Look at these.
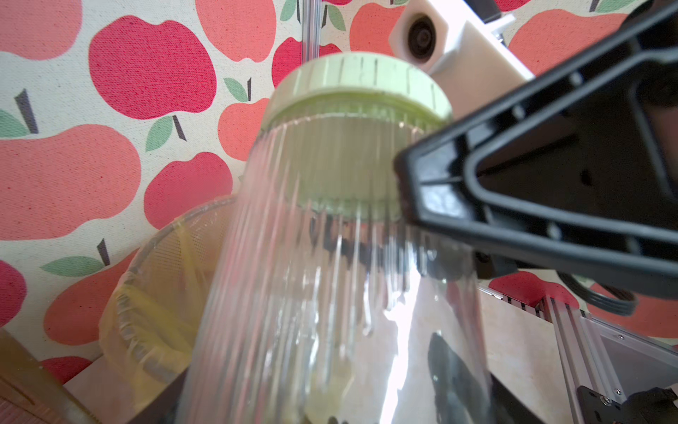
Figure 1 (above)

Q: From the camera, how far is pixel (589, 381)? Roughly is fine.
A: 44 cm.
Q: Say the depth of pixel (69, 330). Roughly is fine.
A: 37 cm.
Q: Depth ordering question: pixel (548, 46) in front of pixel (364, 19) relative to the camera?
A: Yep.
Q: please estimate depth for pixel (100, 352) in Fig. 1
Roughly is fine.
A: 41 cm.
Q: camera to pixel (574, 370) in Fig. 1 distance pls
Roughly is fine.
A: 46 cm.
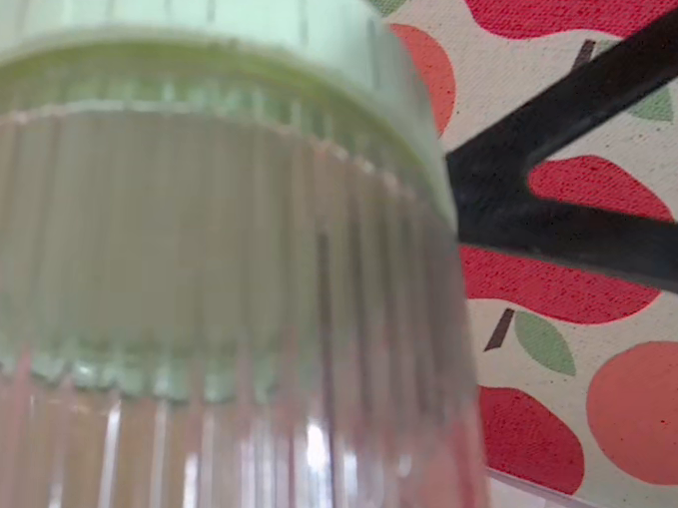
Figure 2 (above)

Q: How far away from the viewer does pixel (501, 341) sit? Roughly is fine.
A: 68 cm.
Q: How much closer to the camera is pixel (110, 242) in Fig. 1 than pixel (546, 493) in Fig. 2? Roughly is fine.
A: 29 cm.
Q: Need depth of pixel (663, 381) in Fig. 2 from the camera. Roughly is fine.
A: 65 cm.
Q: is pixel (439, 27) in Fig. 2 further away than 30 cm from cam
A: Yep.
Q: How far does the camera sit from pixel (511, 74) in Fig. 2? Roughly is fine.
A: 61 cm.
